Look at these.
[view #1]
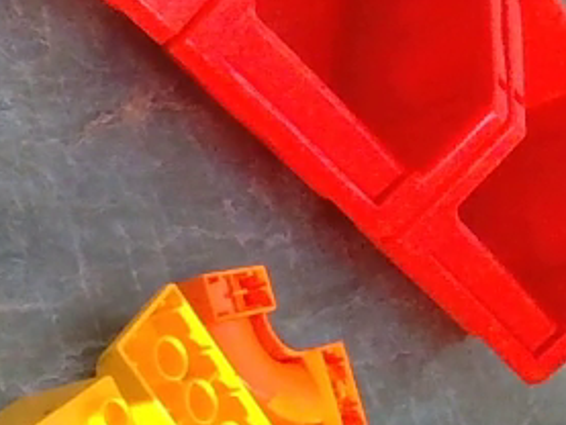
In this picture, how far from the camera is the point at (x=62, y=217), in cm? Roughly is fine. 24
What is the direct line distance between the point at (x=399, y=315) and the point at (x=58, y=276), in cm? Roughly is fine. 19
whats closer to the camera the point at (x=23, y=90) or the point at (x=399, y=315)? point at (x=23, y=90)
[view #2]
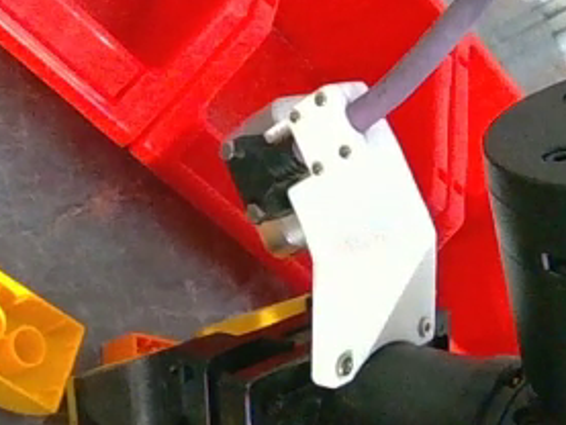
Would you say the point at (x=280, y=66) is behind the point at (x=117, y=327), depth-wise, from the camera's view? yes
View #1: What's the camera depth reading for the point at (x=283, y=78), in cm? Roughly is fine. 28
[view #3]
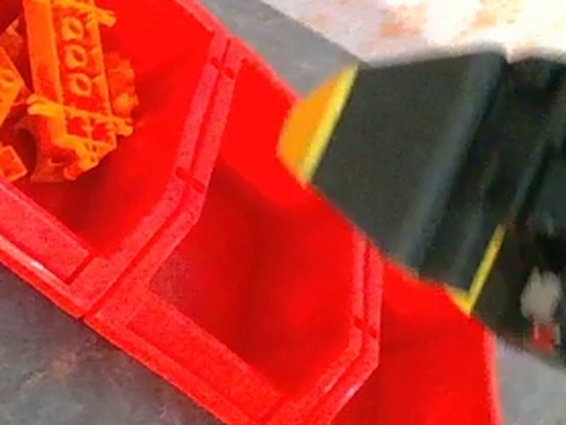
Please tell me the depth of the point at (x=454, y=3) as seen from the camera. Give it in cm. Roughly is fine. 79
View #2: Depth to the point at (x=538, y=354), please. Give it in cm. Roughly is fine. 16
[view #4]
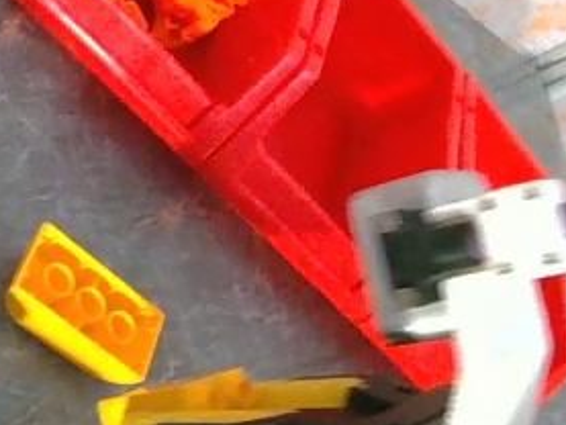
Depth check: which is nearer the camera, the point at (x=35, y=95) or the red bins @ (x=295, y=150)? point at (x=35, y=95)
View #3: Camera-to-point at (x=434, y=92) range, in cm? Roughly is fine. 21
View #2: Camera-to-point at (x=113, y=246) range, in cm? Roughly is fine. 31
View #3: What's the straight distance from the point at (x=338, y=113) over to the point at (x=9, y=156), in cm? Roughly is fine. 19
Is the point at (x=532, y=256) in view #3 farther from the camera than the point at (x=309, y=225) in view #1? no
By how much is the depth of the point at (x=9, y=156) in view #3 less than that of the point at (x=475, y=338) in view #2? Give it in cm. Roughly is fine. 9
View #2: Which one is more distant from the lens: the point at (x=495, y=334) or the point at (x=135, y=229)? point at (x=495, y=334)
